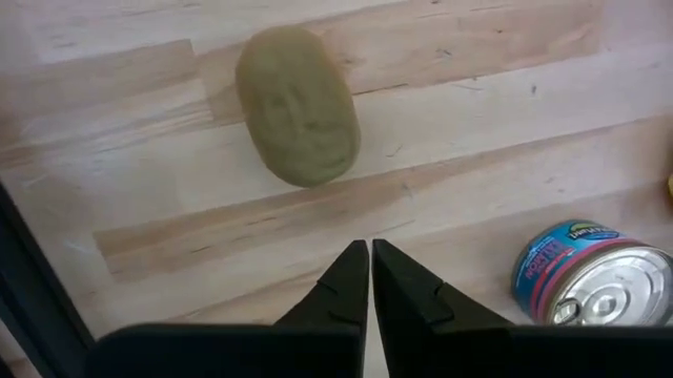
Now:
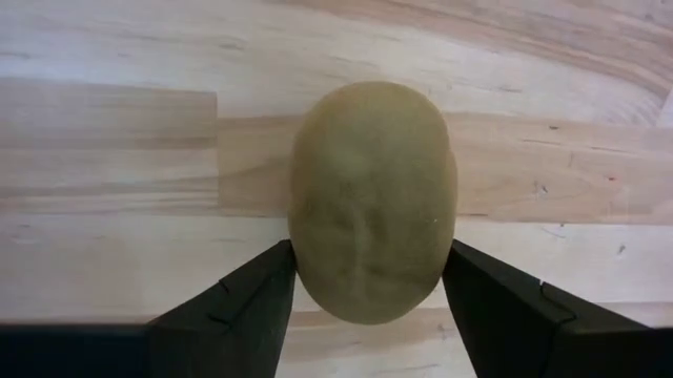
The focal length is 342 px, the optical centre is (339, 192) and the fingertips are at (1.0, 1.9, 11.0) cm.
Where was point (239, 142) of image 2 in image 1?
[213, 69]
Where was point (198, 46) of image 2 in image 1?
[169, 10]
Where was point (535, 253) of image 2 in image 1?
[461, 108]
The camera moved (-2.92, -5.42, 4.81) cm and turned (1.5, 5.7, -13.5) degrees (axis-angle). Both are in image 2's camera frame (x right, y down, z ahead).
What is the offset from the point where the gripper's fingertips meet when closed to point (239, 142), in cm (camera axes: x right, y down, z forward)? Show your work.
Match in image 1: (213, 69)
Lens distortion: small
Corrected for the turn = (213, 69) rotated by (-1.5, -5.7, 13.5) degrees = (207, 44)
Disparity in y = 44 - 142 = -98 px
Pixels from centre = 44 - 192 = -148 px
Depth = (focal length * move down - pixels from centre * move ahead) / disparity = (342 * (-5.42) - (-148) * 4.81) / (-98) = (-1853.64 - (-711.88)) / (-98) = -1141.76 / (-98) = 11.7 cm
Right of the camera = (x - centre x) * depth / focal length = (239 - 339) * 11.7 / 342 = -3.4 cm
Down from the camera = (y - centre y) * depth / focal length = (142 - 192) * 11.7 / 342 = -1.7 cm
Offset = (right, down, depth) - fingertips = (-3.4, -1.7, 11.7) - (1.0, 1.9, 11.0) = (-4.4, -3.6, 0.7) cm
Is that point where the fingertips would close? no
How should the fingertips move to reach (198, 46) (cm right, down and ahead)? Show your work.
Match in image 1: (169, 10)
Lens distortion: small
Corrected for the turn = (169, 10) rotated by (-1.5, -5.7, 13.5) degrees = (177, -27)
Disparity in y = -27 - 46 = -73 px
Pixels from centre = -27 - 192 = -219 px
Depth = (focal length * move down - pixels from centre * move ahead) / disparity = (342 * (-5.42) - (-219) * 4.81) / (-73) = (-1853.64 - (-1053.39)) / (-73) = -800.25 / (-73) = 11.0 cm
Right of the camera = (x - centre x) * depth / focal length = (198 - 339) * 11.0 / 342 = -4.5 cm
Down from the camera = (y - centre y) * depth / focal length = (46 - 192) * 11.0 / 342 = -4.7 cm
Offset = (right, down, depth) - fingertips = (-4.5, -4.7, 11.0) - (1.0, 1.9, 11.0) = (-5.5, -6.6, 0.0) cm
Is that point where the fingertips would close? no
